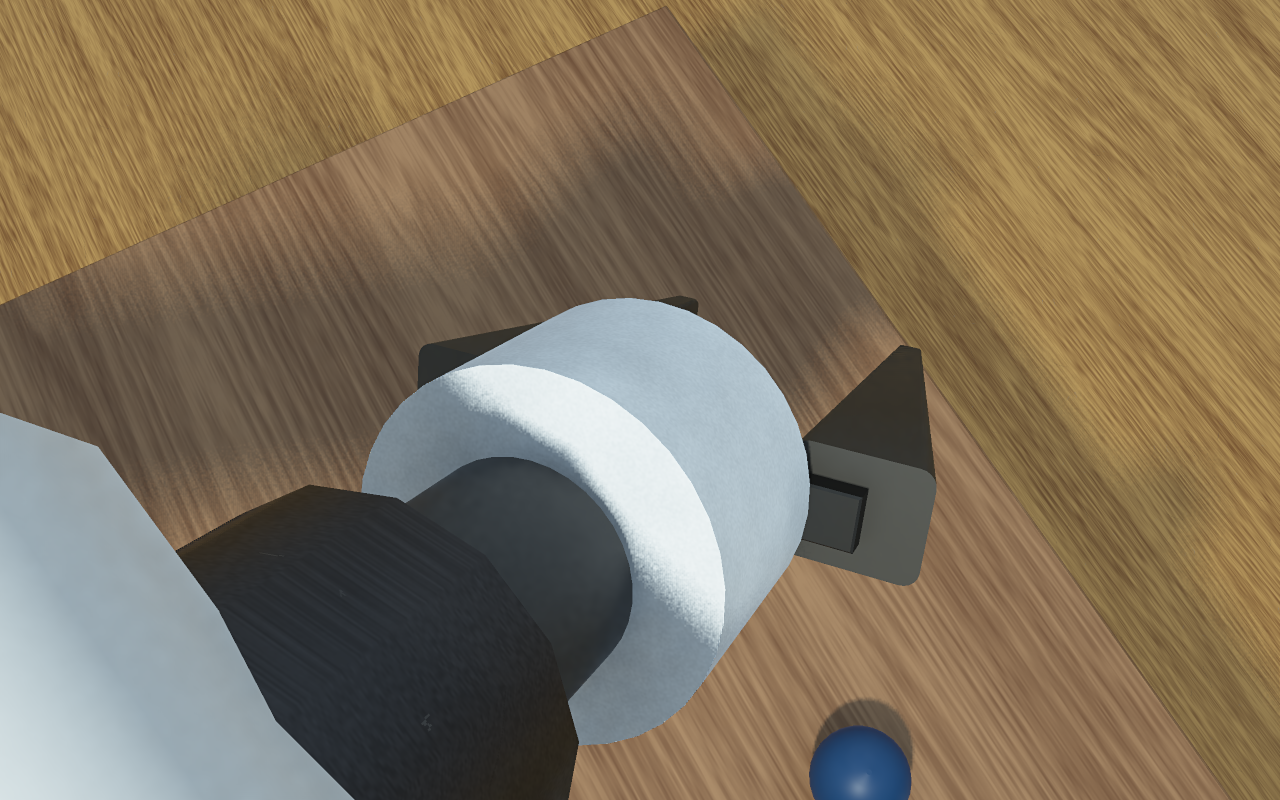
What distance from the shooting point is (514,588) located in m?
0.188

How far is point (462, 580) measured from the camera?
16.4 cm

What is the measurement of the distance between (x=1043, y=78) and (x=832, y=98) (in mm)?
281

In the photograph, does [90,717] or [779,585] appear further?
[779,585]

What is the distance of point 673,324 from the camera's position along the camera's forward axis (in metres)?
0.246

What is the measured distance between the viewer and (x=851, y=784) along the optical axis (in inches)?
18.76

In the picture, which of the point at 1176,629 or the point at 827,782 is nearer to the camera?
the point at 827,782

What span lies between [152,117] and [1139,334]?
125.6 centimetres

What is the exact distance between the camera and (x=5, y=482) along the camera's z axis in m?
0.126

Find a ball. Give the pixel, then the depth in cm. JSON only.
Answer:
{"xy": [859, 767], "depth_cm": 47.8}

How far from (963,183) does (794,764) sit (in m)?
1.194

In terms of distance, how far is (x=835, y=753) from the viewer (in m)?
0.485

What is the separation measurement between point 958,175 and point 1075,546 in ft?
1.609

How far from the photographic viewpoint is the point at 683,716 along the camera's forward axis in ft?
1.716

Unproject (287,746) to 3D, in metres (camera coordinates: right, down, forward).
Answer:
(-0.037, 0.036, 0.130)

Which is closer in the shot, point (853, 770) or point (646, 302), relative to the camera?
point (646, 302)

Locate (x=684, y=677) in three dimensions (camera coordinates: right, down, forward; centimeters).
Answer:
(0.8, 4.9, 22.1)

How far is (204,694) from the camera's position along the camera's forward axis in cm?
12.3
